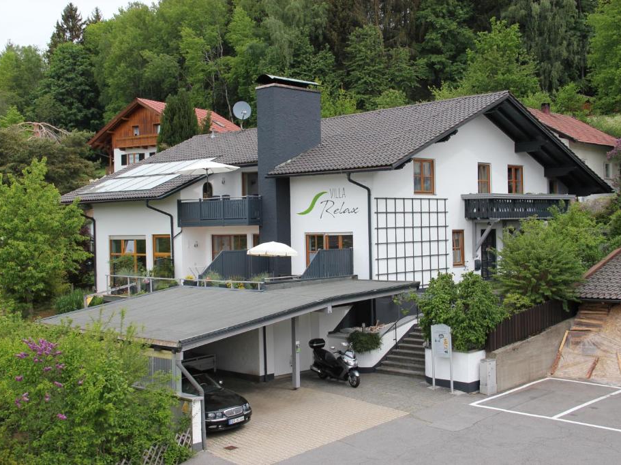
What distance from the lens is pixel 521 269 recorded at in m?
19.2

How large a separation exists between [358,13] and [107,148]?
23368mm

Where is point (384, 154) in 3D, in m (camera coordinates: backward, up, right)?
(-21.08, 2.30, 2.18)

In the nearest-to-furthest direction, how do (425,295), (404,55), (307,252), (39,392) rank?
(39,392) → (425,295) → (307,252) → (404,55)

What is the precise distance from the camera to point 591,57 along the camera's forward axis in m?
50.7

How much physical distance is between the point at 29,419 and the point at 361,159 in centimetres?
1227

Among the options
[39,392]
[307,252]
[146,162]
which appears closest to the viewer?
[39,392]

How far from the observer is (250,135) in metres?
29.0

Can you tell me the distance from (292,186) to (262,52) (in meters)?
34.7

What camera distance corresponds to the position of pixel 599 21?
48.8 m

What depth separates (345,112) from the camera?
150 feet

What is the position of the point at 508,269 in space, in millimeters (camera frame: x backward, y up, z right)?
(-19509, -1005, 5396)

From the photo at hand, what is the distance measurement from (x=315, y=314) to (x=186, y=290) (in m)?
3.81

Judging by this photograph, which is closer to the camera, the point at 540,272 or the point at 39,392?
the point at 39,392

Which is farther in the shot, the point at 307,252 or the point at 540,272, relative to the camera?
the point at 307,252

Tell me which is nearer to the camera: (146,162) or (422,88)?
(146,162)

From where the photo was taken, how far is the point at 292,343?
58.5 ft

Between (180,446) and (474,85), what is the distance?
38003mm

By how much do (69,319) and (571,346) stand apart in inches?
506

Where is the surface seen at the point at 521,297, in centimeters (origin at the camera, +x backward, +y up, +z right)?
(-1885, -173, 556)

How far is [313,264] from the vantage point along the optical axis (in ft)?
67.9

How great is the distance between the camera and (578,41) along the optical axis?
54079 mm

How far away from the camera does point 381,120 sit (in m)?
25.5
